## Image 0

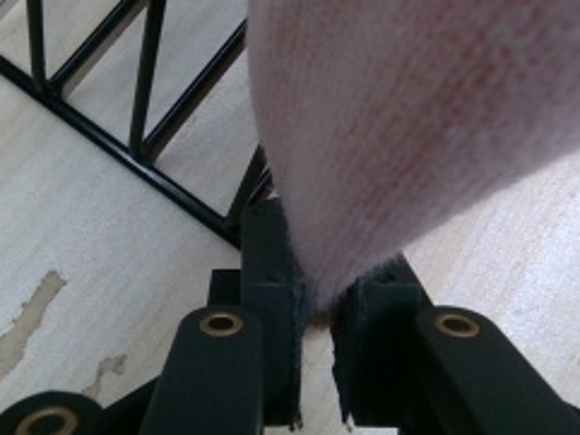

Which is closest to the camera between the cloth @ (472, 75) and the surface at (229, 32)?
cloth @ (472, 75)

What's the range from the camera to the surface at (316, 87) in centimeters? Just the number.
6.3

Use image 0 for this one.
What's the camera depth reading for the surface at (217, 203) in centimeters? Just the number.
14.2

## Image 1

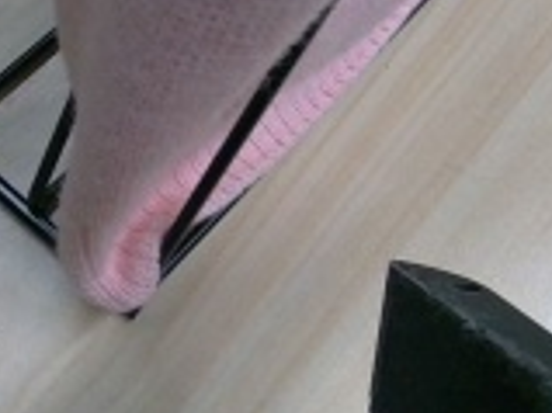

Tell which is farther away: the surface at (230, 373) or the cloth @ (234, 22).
surface at (230, 373)

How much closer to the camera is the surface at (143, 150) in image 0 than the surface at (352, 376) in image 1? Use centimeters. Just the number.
4.3

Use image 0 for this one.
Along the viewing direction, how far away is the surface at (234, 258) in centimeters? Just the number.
13.9

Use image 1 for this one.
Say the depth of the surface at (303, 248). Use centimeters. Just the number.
19.1

